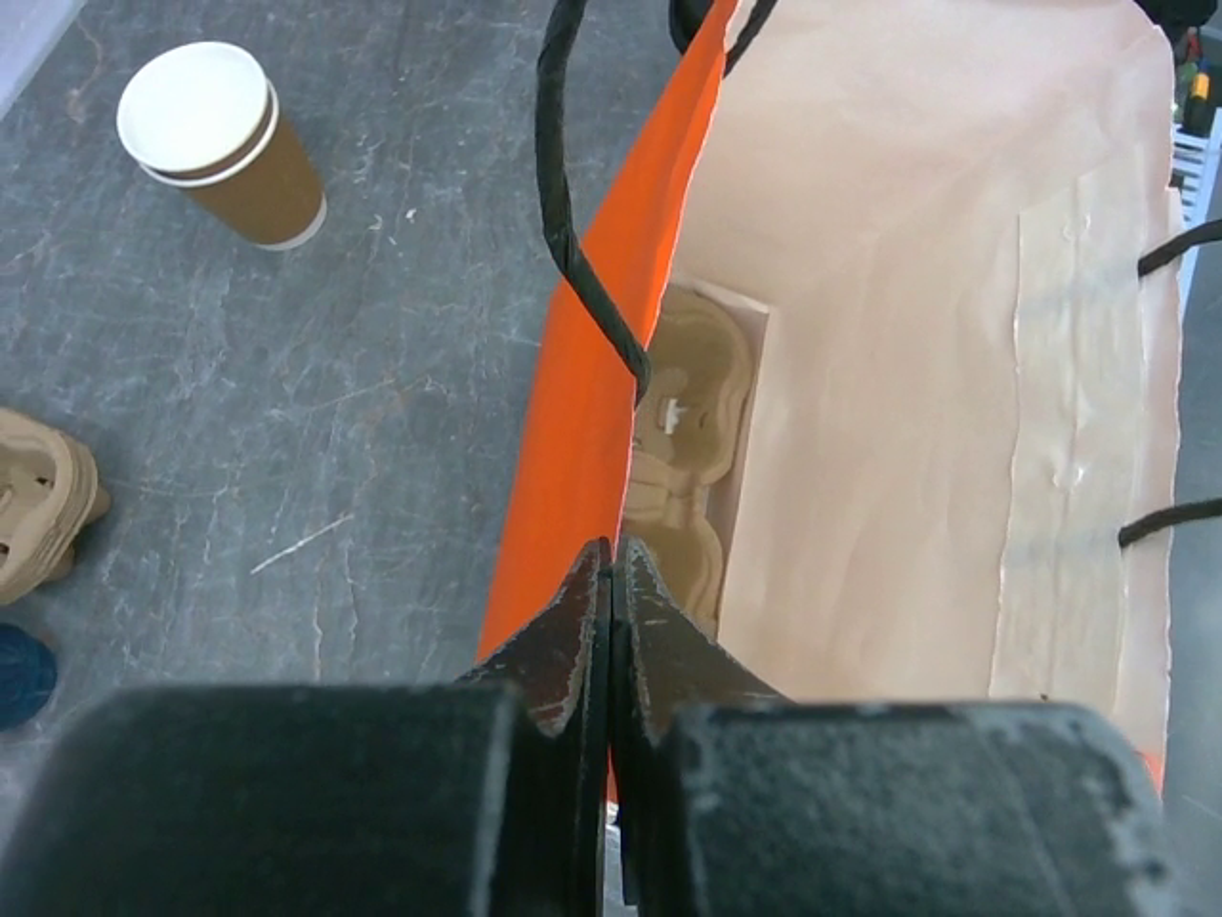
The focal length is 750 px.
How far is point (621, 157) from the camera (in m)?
0.508
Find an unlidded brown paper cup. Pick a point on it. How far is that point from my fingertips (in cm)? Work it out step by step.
Where the fingertips would meet: pixel (613, 555), depth ~ 14.9 cm
Unlidded brown paper cup: pixel (201, 123), depth ~ 41.7 cm
Forward = object depth - fingertip depth = 41.7 - 14.9 = 26.8 cm
Right of the fingertips ~ -23.5 cm
Down from the fingertips ~ -20.9 cm
Distance = sqrt(forward**2 + right**2 + down**2) = sqrt(26.8**2 + (-23.5)**2 + (-20.9)**2) = 41.3 cm
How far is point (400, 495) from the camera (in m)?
0.453
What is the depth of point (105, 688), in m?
0.436
